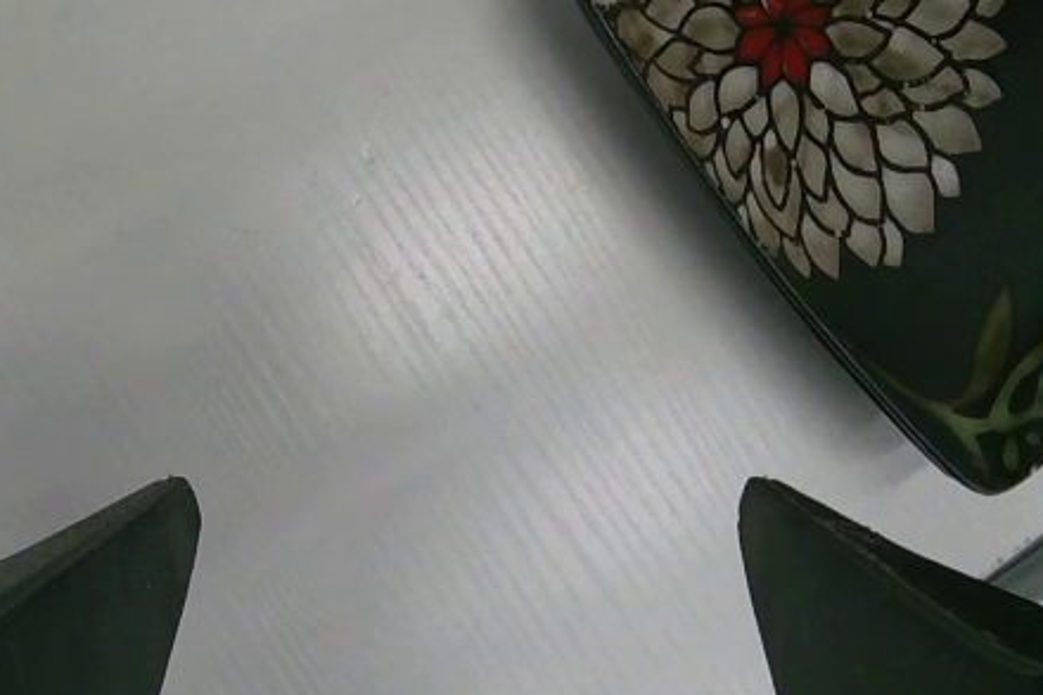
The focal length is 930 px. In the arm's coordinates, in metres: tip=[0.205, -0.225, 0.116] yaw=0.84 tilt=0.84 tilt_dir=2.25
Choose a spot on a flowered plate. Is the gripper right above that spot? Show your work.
Flowered plate: at (930, 36)
Where the gripper would land: (397, 434)
Error right in the picture ≈ 0.147 m
Error up in the picture ≈ 0.110 m
Picture right, in the arm's axes = (cos(yaw), sin(yaw)) = (cos(0.84), sin(0.84)) = (0.667, 0.745)
Picture up, in the arm's axes = (-sin(yaw), cos(yaw)) = (-0.745, 0.667)
Move = error right × picture right + error up × picture up = 0.147 × (0.667, 0.745) + 0.110 × (-0.745, 0.667) = (0.016, 0.183) m
New position = tip + move = (0.205, -0.225) + (0.016, 0.183) = (0.221, -0.042) m
Distance to move = √(0.016² + 0.183²) = 0.184 m
Lined up (within 0.02 m)? 0.184 ≥ 0.02, so no
